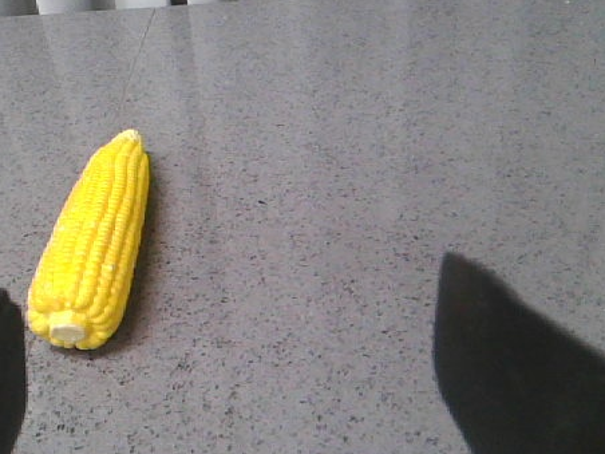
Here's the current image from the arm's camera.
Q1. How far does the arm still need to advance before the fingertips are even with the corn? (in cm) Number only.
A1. 18.5

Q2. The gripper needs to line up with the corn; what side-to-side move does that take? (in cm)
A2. left by 7.4

